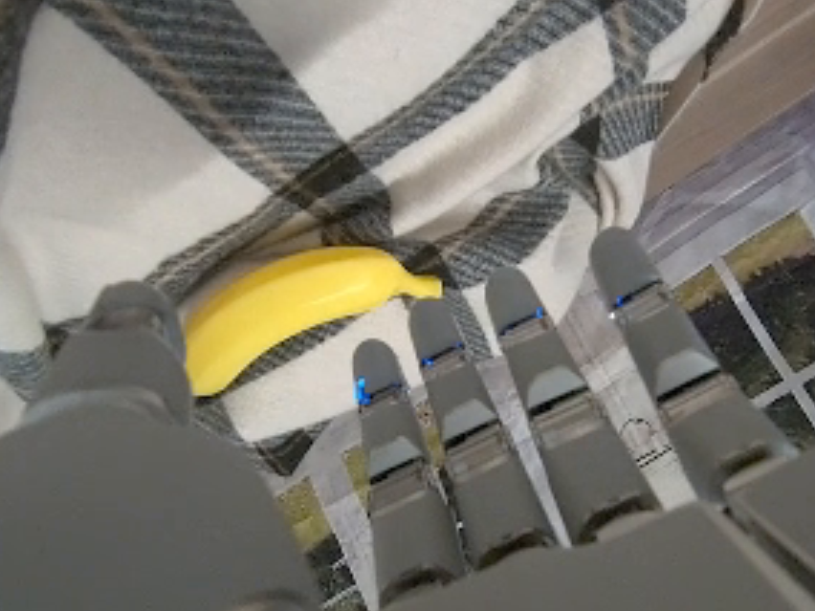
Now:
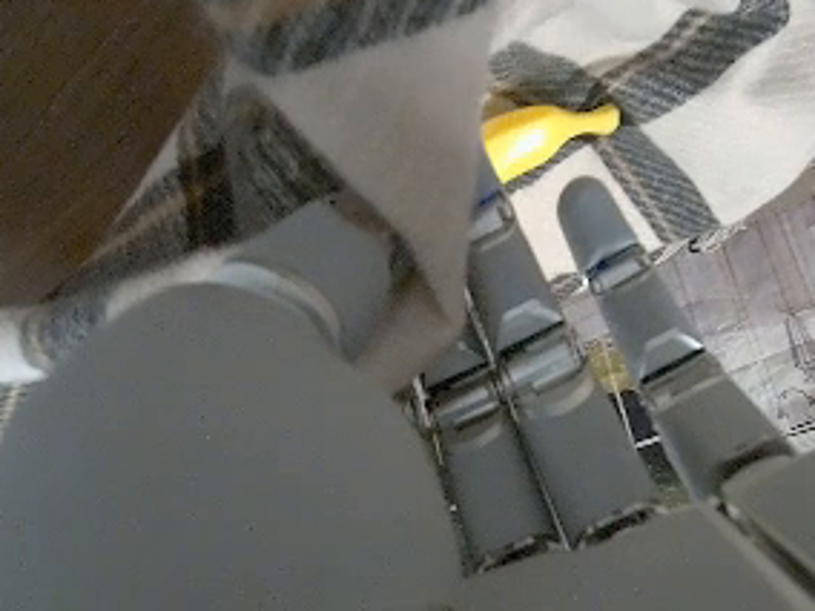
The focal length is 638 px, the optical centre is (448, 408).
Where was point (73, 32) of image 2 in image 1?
out of view
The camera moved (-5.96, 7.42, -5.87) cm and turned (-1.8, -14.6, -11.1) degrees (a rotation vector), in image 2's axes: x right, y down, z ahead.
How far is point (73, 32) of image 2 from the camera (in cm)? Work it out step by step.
Match in image 1: out of view, so can't triangulate
Estimated depth ≈ 28.5 cm
